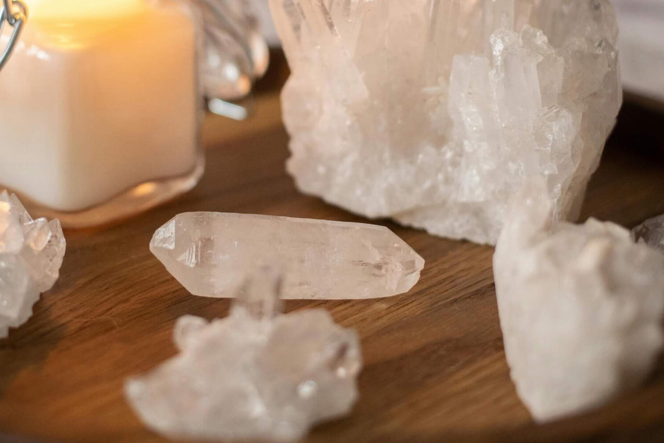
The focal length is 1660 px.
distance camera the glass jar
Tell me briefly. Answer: The distance between the lens and the glass jar is 0.363 m.
